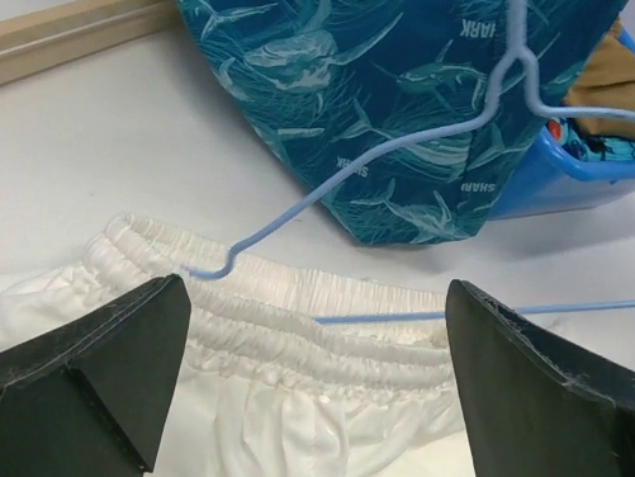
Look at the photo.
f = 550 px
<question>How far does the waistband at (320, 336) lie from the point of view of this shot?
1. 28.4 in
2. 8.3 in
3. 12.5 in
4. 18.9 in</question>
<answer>3</answer>
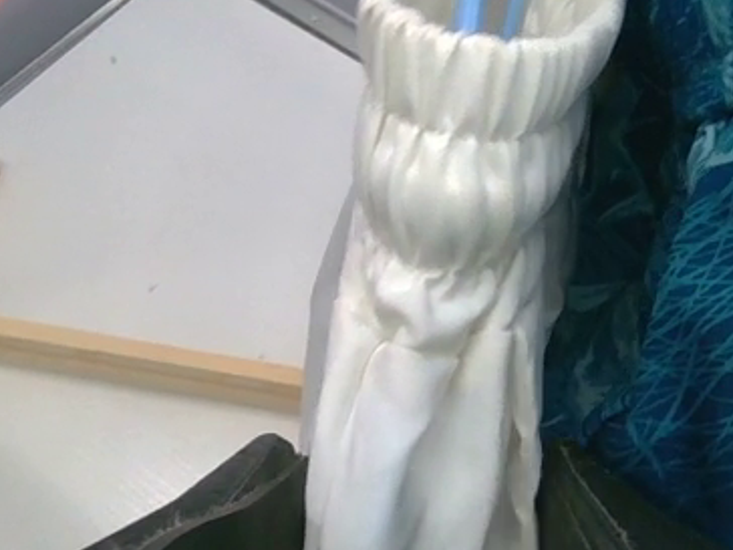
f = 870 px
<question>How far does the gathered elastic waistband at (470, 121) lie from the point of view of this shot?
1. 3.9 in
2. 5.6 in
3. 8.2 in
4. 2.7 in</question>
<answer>1</answer>
